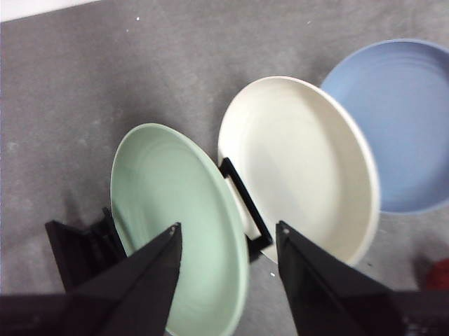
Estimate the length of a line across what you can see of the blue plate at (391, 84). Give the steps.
True size ≈ 20.0 cm
Opposite edges: (385, 41), (385, 211)
Size in pixels = 211 - 41 = 170 px
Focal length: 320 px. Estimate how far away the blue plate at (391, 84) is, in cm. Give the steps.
Distance = focal length × true size / size in pixels = 320 × 20.0 / 170 = 37.6 cm
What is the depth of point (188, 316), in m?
0.292
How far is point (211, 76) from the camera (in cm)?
49.4
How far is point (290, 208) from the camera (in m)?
0.353
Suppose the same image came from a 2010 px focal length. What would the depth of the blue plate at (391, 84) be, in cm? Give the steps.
Distance = focal length × true size / size in pixels = 2010 × 20.0 / 170 = 236.5 cm
